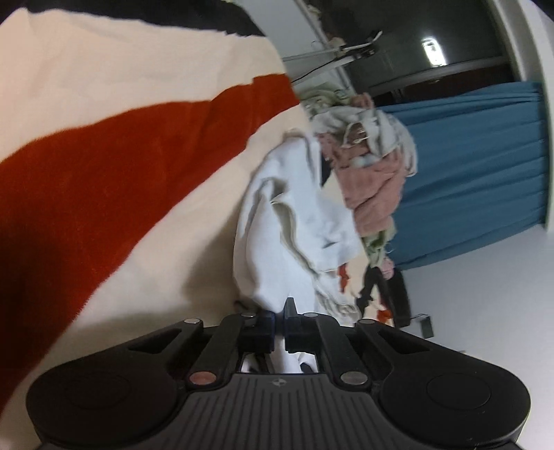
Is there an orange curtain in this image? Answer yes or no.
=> No.
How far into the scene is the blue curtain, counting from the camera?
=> About 1.47 m.
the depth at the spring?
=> Spring not visible.
